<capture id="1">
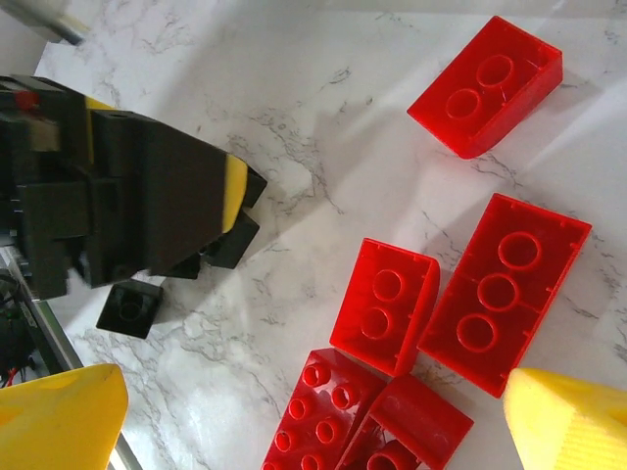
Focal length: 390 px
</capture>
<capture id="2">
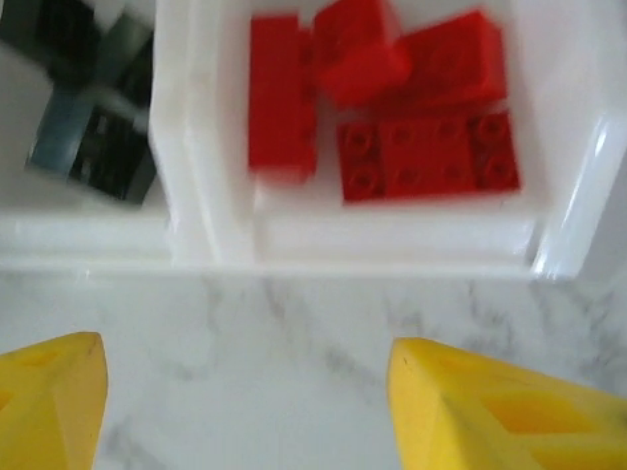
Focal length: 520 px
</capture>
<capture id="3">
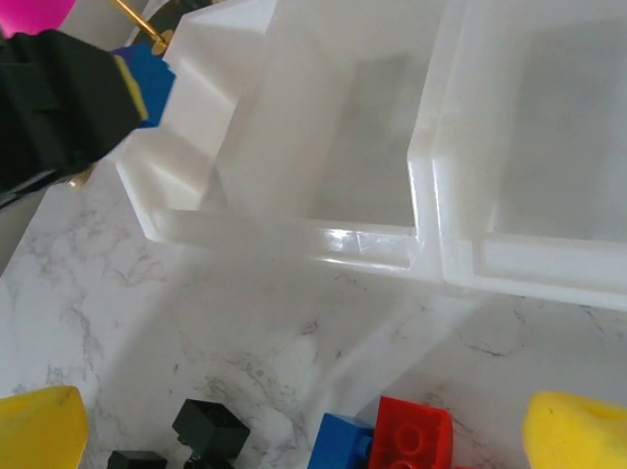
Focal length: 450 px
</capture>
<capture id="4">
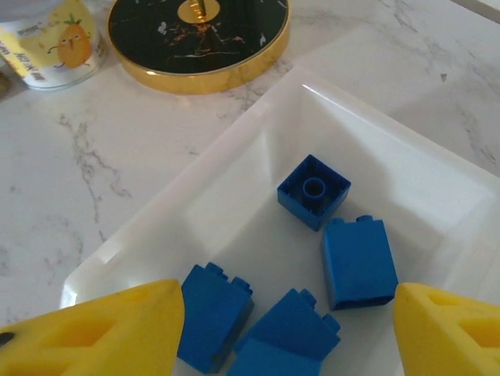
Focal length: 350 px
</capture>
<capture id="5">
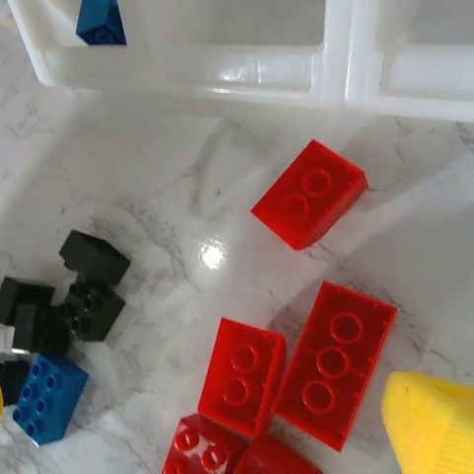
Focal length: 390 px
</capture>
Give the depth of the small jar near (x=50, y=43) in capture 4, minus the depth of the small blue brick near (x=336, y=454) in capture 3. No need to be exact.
5 centimeters.

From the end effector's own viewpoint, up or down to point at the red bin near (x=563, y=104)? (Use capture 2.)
Up.

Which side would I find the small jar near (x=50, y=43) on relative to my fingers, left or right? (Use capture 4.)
Left.

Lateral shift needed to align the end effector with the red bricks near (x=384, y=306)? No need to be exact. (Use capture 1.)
Right: 3 centimeters.

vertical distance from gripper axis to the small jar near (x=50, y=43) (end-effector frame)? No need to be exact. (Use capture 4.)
Up: 5 centimeters.

